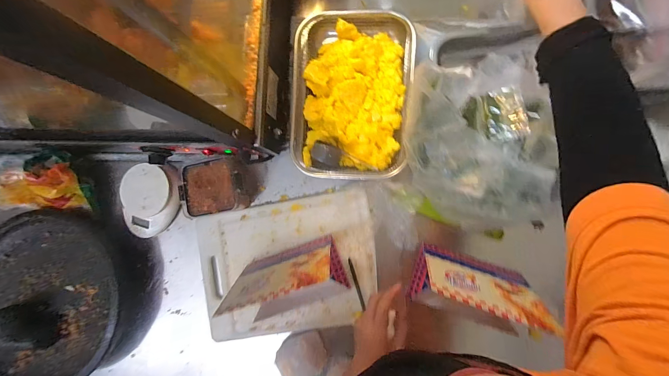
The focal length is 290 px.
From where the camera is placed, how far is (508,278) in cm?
47.6

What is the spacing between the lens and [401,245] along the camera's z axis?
0.519 m

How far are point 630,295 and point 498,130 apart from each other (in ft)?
1.044

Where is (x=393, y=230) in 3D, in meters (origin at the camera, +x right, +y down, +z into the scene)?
(0.104, 0.075, 0.507)

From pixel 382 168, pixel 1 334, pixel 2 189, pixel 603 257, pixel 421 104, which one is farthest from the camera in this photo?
pixel 2 189

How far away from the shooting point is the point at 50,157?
1.914ft

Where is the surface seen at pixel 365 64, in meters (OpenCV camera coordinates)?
(0.057, -0.227, 0.525)

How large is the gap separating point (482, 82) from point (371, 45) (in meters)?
0.205

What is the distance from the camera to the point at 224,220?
0.573 meters

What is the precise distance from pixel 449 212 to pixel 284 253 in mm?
305

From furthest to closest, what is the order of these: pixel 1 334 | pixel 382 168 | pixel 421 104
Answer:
pixel 1 334
pixel 382 168
pixel 421 104

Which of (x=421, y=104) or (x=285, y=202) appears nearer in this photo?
(x=421, y=104)

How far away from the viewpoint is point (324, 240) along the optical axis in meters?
0.522

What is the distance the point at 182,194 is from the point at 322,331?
0.370m

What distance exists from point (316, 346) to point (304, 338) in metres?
0.026

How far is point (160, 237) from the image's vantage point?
605 millimetres

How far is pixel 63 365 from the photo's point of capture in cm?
54.8

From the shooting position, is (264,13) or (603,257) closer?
(603,257)

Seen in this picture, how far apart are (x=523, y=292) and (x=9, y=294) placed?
3.058ft

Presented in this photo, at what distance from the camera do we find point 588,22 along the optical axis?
32.0 centimetres

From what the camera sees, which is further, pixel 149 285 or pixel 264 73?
pixel 149 285

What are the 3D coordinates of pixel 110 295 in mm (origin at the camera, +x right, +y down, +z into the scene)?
(-430, 207, 549)

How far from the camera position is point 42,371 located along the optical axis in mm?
547
